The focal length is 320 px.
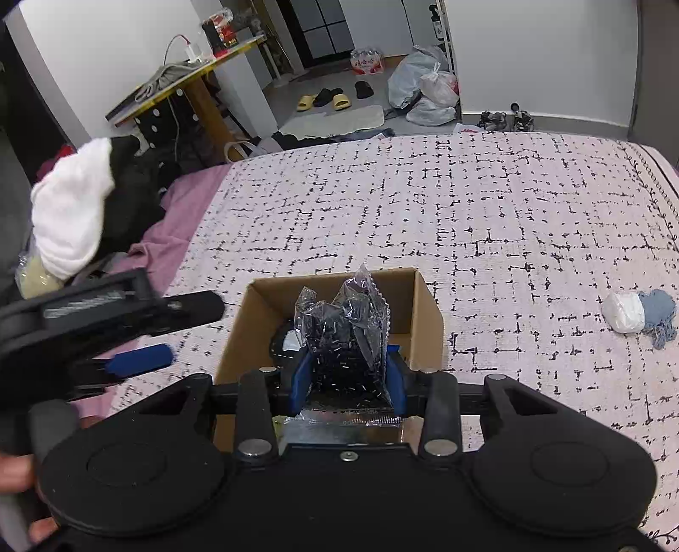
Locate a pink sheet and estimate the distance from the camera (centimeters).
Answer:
[169, 238], 56.8 centimeters

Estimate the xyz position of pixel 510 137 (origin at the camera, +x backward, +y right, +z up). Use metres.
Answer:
(-0.454, 0.279, 0.244)

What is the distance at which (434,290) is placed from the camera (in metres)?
0.330

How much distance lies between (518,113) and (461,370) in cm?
132.2

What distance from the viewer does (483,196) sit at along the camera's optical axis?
15.49 inches

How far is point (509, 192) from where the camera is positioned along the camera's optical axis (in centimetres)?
38.8

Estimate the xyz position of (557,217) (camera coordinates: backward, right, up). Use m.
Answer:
(-0.340, 0.271, 0.081)

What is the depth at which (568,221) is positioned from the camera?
0.330 metres

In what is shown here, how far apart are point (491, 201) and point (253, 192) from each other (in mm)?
422

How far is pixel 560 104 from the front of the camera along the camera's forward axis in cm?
104.4

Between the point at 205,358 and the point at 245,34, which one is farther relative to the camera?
the point at 245,34

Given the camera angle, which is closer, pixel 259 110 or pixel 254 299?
pixel 254 299

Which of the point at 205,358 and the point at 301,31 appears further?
the point at 301,31

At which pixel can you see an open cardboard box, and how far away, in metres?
(428,306), 0.216 metres

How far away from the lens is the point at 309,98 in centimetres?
192.3

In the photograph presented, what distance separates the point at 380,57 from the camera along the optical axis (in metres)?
2.001

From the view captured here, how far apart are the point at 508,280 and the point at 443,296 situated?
0.075 meters

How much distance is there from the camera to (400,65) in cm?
138.2

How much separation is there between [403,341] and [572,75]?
1472 millimetres
